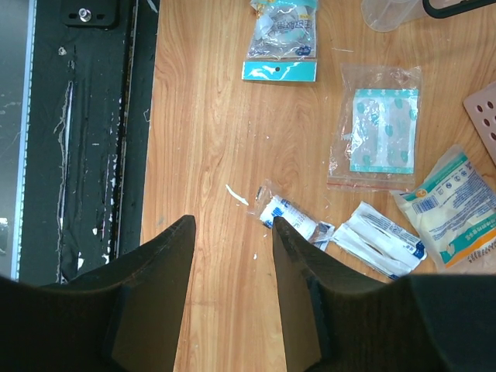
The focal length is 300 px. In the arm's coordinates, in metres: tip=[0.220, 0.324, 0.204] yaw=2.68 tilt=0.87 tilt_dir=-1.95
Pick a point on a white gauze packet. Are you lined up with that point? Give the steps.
White gauze packet: pixel (370, 236)
Where the gripper would land if lowered straight down: (255, 202)
Error right in the picture ≈ 0.121 m
Error up in the picture ≈ -0.035 m
Picture right, in the arm's axes = (cos(yaw), sin(yaw)) = (cos(2.68), sin(2.68)) = (-0.895, 0.445)
Picture up, in the arm's axes = (-sin(yaw), cos(yaw)) = (-0.445, -0.895)
Move = error right × picture right + error up × picture up = 0.121 × (-0.895, 0.445) + (-0.035) × (-0.445, -0.895) = (-0.093, 0.085) m
Target = tip + move = (0.220, 0.324) + (-0.093, 0.085) = (0.127, 0.409) m
Length of the move = √((-0.093)² + 0.085²) = 0.126 m
Lined up (within 0.02 m)? 0.126 ≥ 0.02, so no
